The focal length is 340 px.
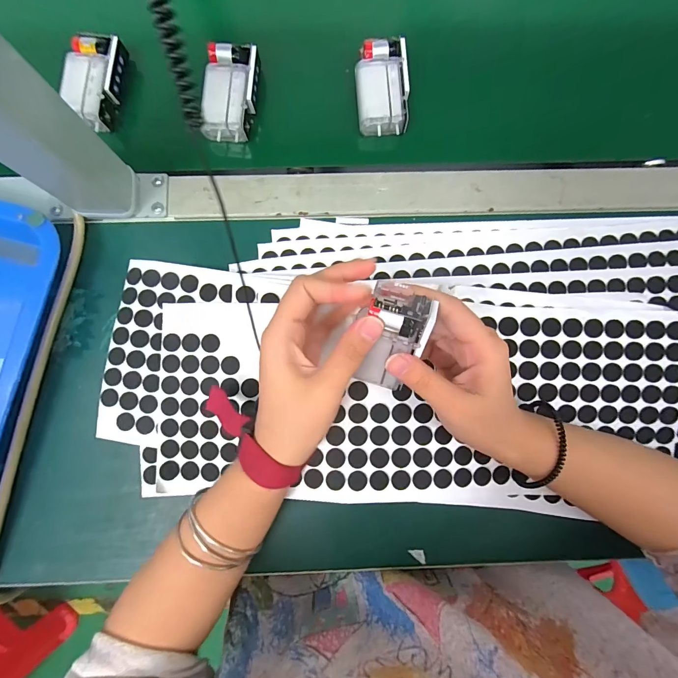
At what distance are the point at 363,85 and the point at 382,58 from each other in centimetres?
2.8

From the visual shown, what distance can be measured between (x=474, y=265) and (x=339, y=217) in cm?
12.3

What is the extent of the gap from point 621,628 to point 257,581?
0.836 ft

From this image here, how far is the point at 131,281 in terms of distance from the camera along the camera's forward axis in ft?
0.942

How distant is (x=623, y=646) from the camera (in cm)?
19.4

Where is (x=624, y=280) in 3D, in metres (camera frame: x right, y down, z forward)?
(0.239, -0.049, 0.287)

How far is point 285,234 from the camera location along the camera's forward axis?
29.8cm

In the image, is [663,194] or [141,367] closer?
[141,367]

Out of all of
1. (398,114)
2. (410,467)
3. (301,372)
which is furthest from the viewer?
(398,114)

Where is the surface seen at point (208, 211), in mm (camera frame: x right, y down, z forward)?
(-112, -110, 295)

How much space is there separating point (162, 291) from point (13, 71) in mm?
147

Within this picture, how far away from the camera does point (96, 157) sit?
0.247 m

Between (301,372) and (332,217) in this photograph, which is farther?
(332,217)

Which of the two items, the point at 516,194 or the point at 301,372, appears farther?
the point at 516,194

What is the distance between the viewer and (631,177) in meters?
0.304

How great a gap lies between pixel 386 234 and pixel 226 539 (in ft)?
0.850

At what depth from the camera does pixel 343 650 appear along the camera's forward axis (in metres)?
0.222

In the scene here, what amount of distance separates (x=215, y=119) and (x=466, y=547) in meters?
0.416

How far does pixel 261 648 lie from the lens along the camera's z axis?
0.243 metres

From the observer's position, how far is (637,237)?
0.295 m

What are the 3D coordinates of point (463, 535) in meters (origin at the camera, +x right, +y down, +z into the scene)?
(0.106, 0.168, 0.292)

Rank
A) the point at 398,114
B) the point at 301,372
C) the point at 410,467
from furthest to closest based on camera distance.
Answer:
1. the point at 398,114
2. the point at 410,467
3. the point at 301,372

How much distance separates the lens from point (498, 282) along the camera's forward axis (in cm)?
28.5
